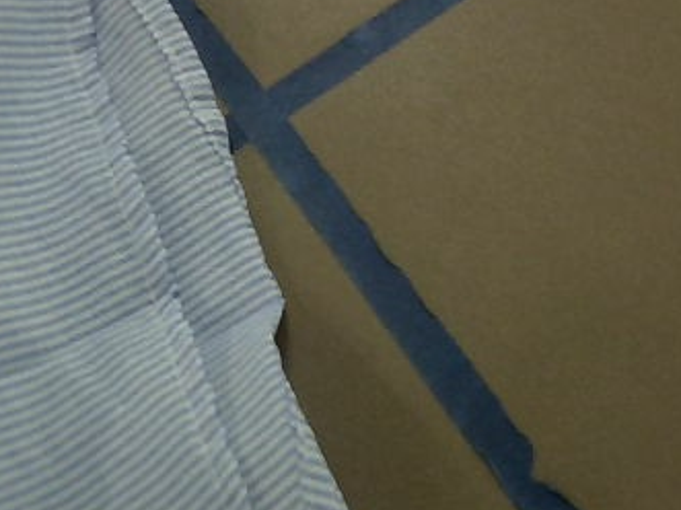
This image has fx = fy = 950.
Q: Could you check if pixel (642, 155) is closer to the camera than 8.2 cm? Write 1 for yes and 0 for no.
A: 0
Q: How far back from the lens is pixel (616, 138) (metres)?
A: about 0.20 m
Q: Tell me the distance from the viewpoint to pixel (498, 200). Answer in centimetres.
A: about 20 cm
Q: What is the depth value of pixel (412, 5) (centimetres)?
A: about 22 cm
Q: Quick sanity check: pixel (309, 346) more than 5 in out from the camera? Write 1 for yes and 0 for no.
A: 1
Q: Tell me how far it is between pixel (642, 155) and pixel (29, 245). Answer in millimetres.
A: about 125 mm
